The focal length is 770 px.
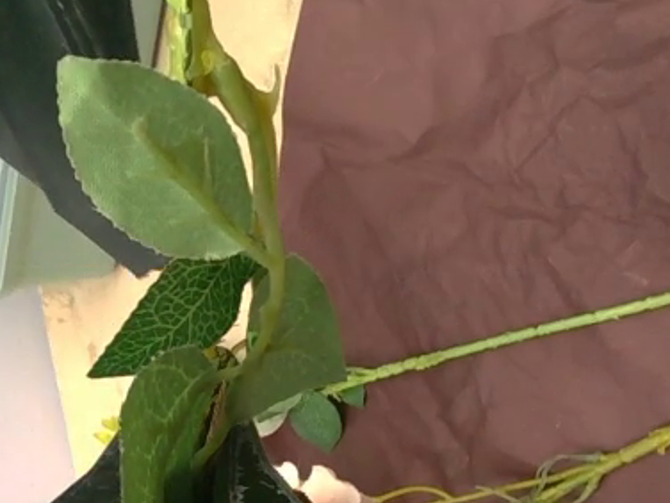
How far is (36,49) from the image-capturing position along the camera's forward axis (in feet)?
0.42

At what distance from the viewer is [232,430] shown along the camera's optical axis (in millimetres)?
117

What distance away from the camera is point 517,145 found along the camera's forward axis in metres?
0.38

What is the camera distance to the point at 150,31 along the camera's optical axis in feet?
1.84

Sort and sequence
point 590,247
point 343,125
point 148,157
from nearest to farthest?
point 148,157, point 590,247, point 343,125

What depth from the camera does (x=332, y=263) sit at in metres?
0.46

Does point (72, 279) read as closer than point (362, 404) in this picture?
No

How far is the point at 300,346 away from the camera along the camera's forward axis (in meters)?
0.13

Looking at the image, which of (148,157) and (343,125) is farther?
(343,125)

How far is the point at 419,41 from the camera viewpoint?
41.8cm

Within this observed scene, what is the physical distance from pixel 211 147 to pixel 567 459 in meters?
0.31

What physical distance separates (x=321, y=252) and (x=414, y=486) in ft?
0.47

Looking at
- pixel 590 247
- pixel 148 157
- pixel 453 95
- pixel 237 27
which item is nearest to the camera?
pixel 148 157

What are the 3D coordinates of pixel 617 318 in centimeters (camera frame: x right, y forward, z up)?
(12.0, 34.8, -2.9)

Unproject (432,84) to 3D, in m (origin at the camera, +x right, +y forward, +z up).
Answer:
(0.048, 0.414, 0.086)

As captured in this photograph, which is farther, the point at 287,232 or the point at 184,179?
the point at 287,232

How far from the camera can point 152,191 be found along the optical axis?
0.09 metres

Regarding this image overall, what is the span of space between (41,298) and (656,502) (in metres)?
0.56

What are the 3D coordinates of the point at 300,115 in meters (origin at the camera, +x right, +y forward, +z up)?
(-0.023, 0.473, 0.082)

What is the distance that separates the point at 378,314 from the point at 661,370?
150mm

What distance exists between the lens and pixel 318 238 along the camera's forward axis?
465 millimetres

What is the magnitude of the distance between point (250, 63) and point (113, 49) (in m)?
0.39

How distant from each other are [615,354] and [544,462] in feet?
0.20
